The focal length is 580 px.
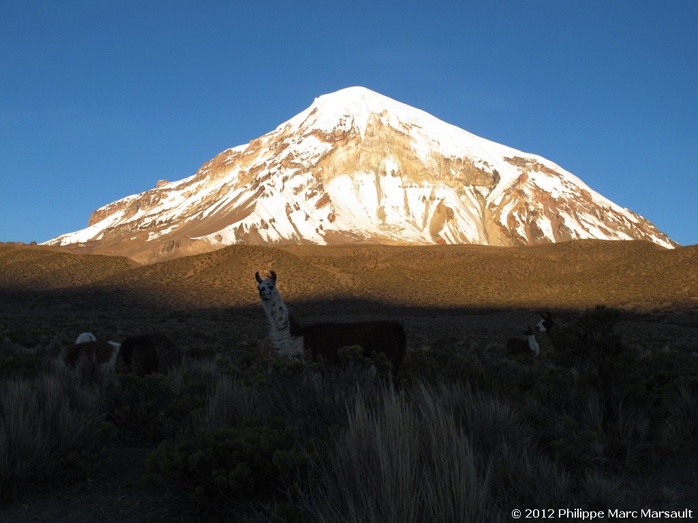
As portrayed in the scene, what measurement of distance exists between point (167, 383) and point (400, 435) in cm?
373

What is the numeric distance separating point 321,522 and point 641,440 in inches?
145

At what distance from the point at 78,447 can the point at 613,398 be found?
209 inches

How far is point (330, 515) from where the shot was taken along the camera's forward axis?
3428mm

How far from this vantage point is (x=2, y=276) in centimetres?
7169

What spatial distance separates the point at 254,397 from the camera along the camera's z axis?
6.33 m

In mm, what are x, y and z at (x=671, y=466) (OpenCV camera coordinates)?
(3035, 1930, 5504)

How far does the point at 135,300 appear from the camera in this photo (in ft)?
202

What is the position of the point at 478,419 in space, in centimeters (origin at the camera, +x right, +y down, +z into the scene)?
(109, 134, 495)

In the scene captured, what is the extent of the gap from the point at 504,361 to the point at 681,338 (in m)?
17.6

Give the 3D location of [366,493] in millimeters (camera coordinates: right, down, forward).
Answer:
(102, 1360, 3422)

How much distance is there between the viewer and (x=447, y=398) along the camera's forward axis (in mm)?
5289

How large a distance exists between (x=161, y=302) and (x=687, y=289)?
5090cm

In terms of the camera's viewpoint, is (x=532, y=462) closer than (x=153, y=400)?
Yes

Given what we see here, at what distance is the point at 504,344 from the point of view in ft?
76.6

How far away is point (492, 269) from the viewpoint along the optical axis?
78688 millimetres

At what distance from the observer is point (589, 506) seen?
12.6ft

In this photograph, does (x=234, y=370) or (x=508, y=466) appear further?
(x=234, y=370)

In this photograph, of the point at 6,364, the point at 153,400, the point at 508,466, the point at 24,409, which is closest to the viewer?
the point at 508,466

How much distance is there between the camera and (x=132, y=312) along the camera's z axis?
54.5 meters

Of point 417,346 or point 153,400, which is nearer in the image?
point 153,400

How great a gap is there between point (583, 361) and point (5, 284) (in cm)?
7516

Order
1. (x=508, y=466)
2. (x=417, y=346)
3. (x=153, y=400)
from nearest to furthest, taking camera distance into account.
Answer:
(x=508, y=466) → (x=153, y=400) → (x=417, y=346)
